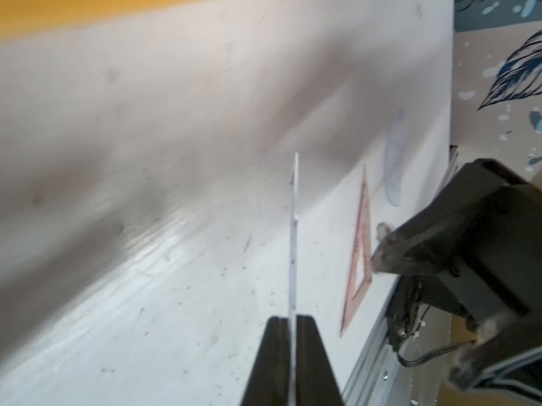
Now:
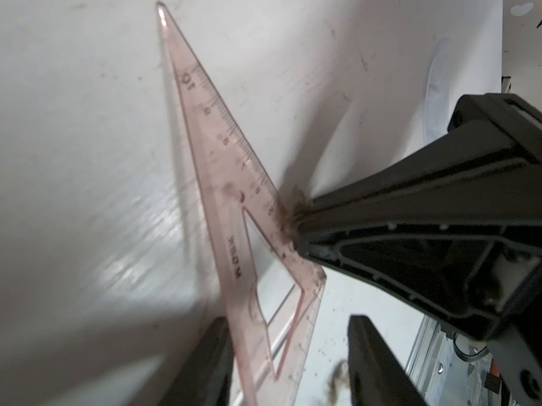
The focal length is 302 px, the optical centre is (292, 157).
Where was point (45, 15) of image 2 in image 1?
[221, 76]
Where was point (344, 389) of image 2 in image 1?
hidden
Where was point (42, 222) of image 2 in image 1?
[201, 169]
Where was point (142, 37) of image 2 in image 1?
[250, 90]
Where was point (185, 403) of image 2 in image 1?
on the gripper
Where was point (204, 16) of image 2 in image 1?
[274, 82]
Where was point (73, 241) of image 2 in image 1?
[209, 182]
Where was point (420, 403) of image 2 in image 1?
on the gripper
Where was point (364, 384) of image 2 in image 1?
on the gripper
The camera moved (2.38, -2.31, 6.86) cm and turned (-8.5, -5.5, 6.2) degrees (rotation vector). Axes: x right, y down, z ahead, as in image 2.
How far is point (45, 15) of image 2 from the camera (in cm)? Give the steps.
Same point in image 1: (221, 76)
Lens distortion: small, but non-square pixels can throw off triangulation
Depth ≈ 5.6 cm
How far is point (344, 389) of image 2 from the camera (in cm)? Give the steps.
Same point in image 1: hidden, so can't triangulate
Depth ≈ 16.5 cm
